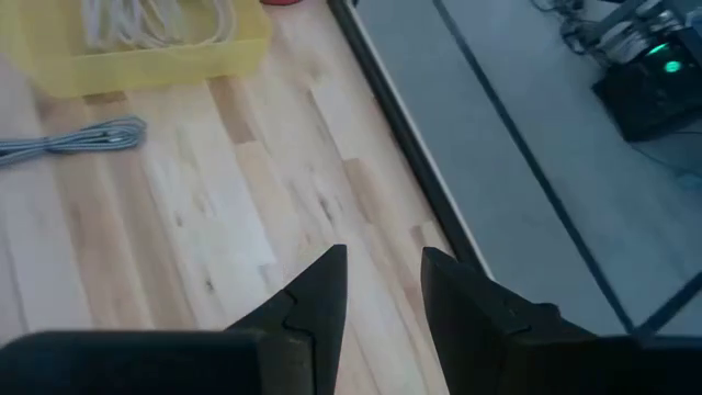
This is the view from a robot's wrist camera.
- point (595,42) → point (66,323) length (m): 3.38
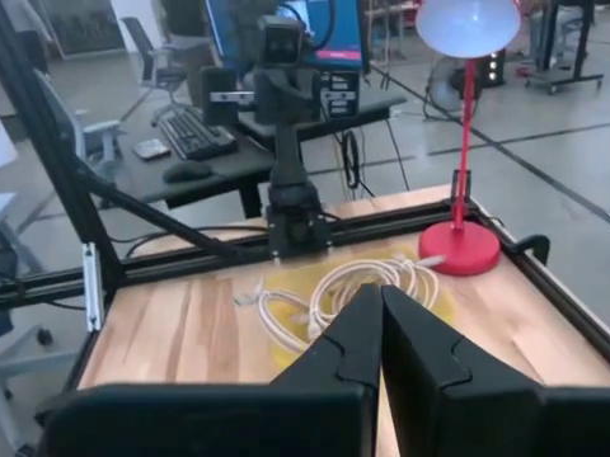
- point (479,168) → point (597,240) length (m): 1.12
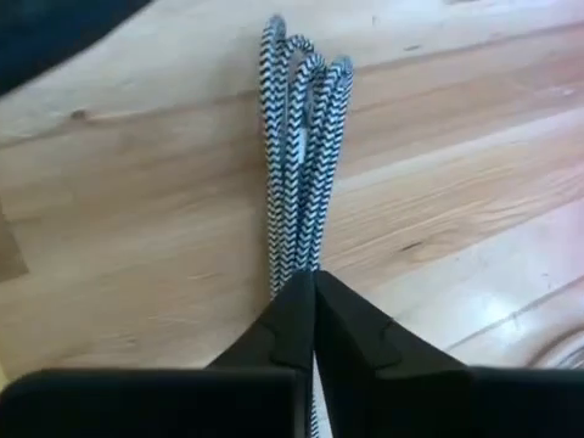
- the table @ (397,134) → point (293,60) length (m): 0.05
